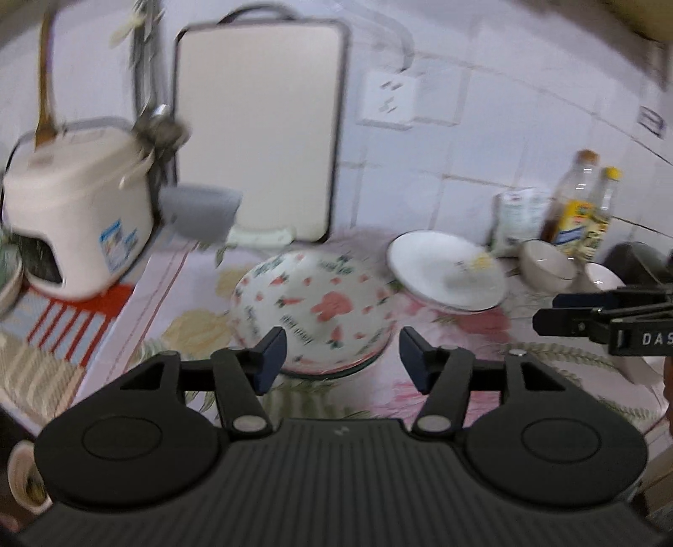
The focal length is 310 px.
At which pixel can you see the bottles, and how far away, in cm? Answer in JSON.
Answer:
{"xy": [576, 206], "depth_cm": 48.8}

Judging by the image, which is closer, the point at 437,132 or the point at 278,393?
the point at 278,393

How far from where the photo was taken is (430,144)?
0.51 meters

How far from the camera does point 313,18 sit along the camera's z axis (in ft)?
1.22

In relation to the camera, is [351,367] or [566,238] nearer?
[351,367]

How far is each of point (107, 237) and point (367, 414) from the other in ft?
1.36

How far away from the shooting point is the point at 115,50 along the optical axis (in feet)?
1.22

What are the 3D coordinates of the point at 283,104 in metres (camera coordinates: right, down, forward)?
(-0.086, -0.240, 0.437)

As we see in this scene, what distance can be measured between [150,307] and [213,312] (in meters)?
0.10

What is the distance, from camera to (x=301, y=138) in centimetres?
46.4

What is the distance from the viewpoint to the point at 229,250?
0.51 meters

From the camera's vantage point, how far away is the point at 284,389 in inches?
12.69

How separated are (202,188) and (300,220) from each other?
18.3 cm

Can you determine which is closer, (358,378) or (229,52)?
(358,378)

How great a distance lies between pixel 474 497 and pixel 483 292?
48.5 centimetres

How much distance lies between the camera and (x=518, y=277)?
0.53 metres

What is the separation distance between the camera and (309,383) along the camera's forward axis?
1.087ft

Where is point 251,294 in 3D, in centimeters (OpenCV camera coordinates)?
(-11.5, 4.4, 39.8)
